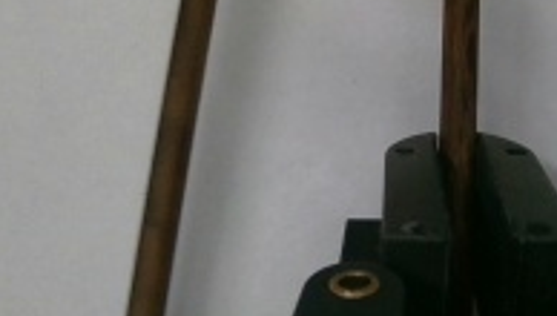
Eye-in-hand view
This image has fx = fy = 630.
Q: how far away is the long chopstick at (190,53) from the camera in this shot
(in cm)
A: 13.6
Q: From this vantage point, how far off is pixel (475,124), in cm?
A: 9.8
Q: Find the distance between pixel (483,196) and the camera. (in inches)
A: 3.2
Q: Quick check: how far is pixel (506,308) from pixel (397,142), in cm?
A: 4.6
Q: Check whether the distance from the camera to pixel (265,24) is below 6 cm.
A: No.
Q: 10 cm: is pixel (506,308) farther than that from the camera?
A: No.
